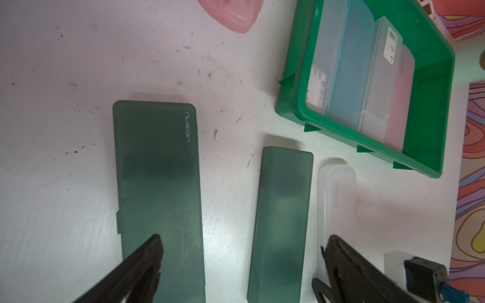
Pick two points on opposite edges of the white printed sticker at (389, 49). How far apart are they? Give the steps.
Actual span ≈ 5.4 cm
Edges: (388, 61), (393, 31)
Span in the image = sqrt((393 - 388)^2 + (61 - 31)^2) = 30 px
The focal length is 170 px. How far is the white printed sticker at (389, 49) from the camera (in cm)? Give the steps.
Distance = focal length * actual span / span in the image = 170 * 5.4 / 30 = 30.6 cm
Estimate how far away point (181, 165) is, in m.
0.162
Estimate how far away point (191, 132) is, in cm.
16.5
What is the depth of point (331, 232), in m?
0.284
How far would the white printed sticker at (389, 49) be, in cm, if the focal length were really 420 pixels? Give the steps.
Distance = focal length * actual span / span in the image = 420 * 5.4 / 30 = 75.6 cm
